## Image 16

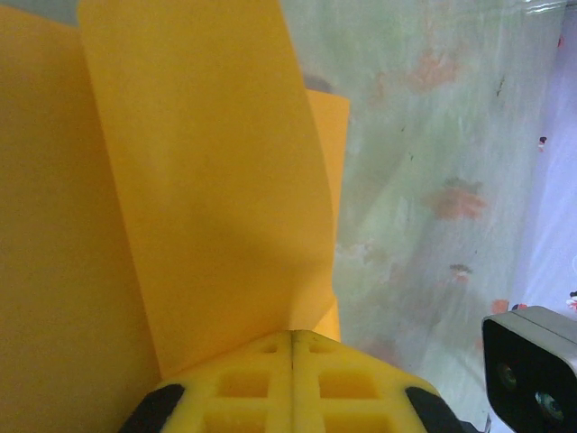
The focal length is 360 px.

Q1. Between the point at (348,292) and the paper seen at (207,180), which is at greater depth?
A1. The point at (348,292)

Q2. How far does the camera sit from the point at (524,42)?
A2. 332 mm

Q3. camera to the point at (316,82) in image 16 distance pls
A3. 95 mm

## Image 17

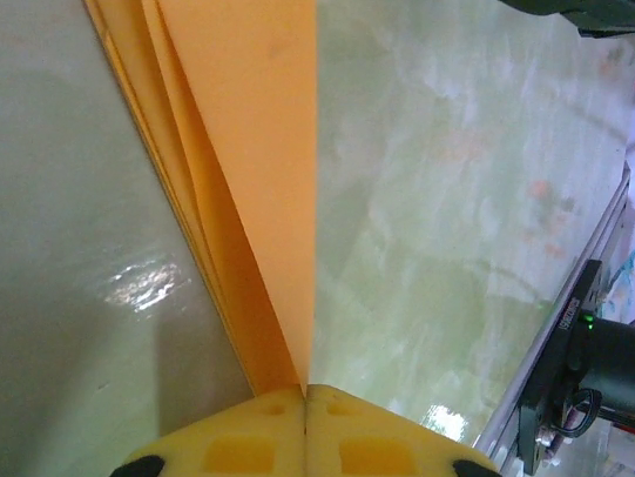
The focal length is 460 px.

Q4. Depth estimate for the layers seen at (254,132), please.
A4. 71 mm

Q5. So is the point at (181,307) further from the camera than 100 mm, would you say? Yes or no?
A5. No

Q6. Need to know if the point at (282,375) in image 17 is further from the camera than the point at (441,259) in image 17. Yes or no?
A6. No

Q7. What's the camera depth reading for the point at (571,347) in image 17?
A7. 328 mm

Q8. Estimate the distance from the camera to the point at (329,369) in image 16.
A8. 71 mm

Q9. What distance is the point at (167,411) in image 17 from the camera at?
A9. 73 mm

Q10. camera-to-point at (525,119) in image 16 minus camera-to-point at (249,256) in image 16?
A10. 326 mm

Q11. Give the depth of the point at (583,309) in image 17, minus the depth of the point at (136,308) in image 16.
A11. 290 mm

